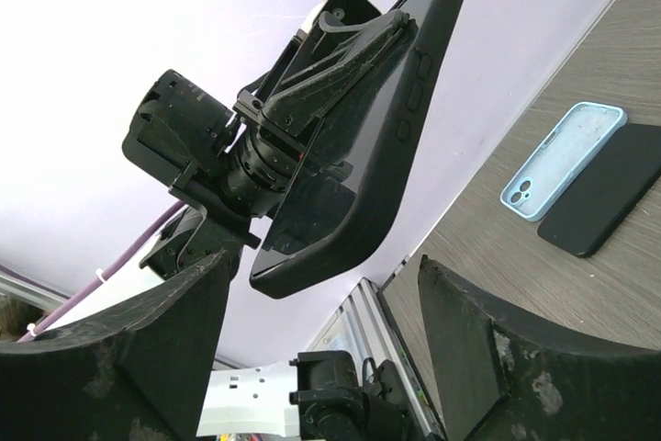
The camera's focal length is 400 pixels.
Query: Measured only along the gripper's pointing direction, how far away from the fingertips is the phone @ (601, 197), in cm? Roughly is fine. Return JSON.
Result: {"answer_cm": 19}
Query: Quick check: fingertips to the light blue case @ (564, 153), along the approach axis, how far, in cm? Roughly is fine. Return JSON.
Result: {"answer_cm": 28}
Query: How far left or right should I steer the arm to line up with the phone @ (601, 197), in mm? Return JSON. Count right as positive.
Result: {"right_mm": 273}
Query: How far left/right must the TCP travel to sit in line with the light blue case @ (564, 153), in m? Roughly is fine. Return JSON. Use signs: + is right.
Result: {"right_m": 0.28}
